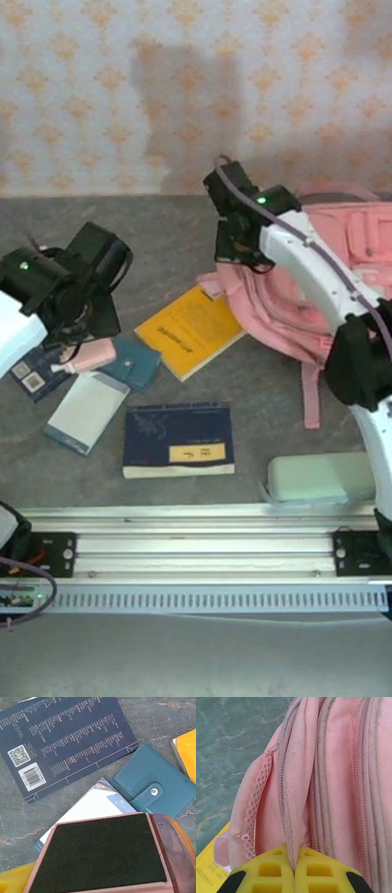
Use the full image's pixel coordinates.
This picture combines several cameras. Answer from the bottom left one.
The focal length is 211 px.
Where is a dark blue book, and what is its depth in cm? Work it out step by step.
Pixel: (62, 731)
Endpoints: (6, 762), (119, 705)
Size in pixels = √((119 - 6)² + (762 - 705)²) = 127 px
Actual size ≈ 18.2 cm
Depth = focal length × actual size / size in pixels = 211 × 18.2 / 127 = 30.2 cm
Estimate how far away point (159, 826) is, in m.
0.09
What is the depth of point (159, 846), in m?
0.08
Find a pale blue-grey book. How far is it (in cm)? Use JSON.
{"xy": [91, 809], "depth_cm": 29.6}
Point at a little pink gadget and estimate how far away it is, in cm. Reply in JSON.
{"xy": [107, 862], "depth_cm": 7.2}
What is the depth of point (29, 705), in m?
0.29
